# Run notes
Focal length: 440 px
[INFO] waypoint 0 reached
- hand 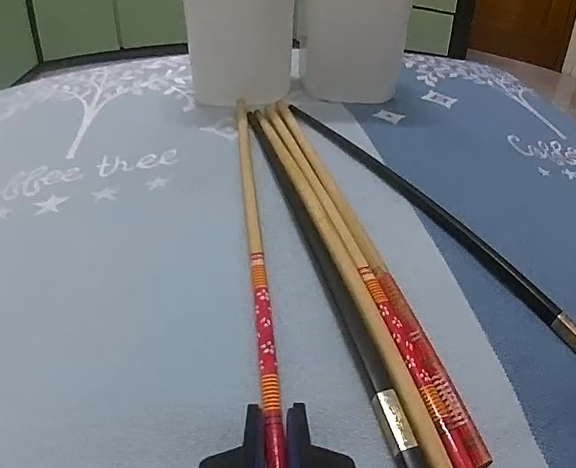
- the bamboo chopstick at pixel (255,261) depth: 16.9 cm
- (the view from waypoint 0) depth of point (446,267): 17.5 cm
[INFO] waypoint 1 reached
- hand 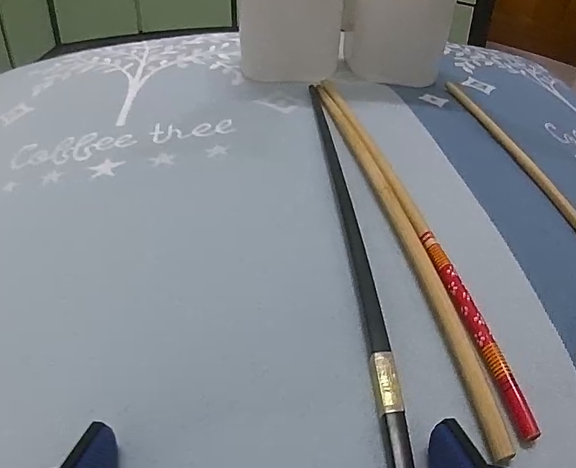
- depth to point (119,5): 184.9 cm
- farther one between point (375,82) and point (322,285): point (375,82)
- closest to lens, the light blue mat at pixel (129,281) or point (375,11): the light blue mat at pixel (129,281)
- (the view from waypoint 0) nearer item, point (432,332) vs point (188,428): point (188,428)
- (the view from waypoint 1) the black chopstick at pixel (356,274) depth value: 15.6 cm
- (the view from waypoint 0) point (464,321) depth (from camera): 15.4 cm
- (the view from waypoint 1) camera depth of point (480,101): 28.9 cm
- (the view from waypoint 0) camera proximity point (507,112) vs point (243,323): point (243,323)
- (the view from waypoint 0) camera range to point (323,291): 16.2 cm
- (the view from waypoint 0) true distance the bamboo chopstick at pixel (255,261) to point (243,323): 2.8 cm
